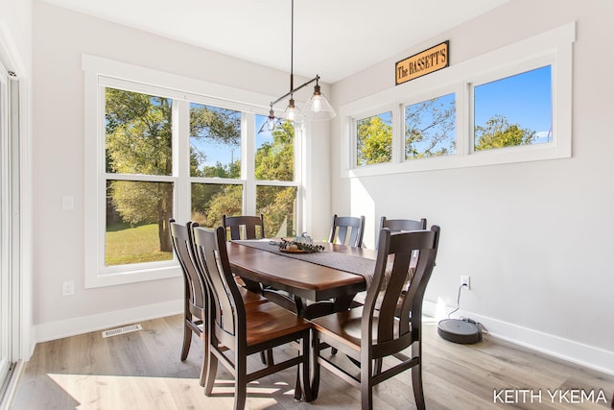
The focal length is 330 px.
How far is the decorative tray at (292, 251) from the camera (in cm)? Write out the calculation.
Edge pixels: (279, 251), (306, 252)
Actual size ≈ 18.5 cm
Apparent size = √((306 - 279)² + (252 - 251)²) = 27 px
Depth = focal length × actual size / apparent size = 330 × 18.5 / 27 = 226.1 cm
